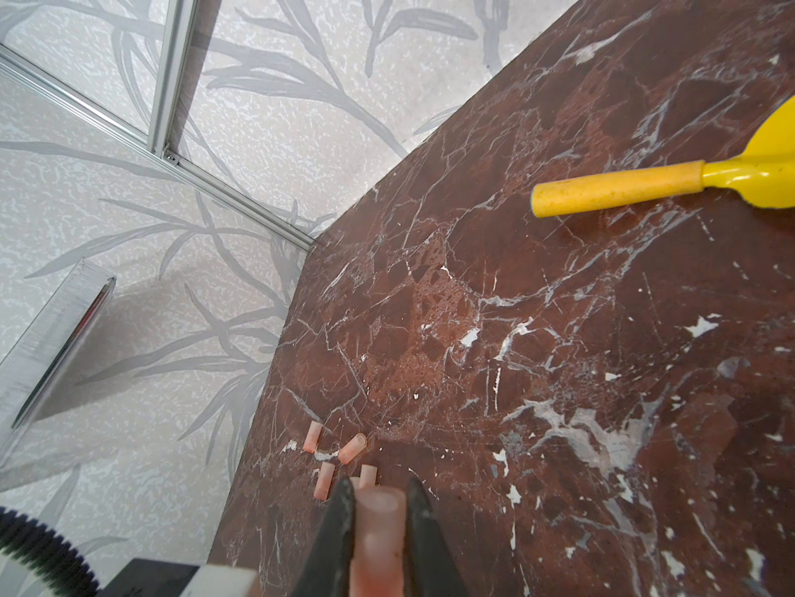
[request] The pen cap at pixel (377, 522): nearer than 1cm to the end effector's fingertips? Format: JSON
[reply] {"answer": false}
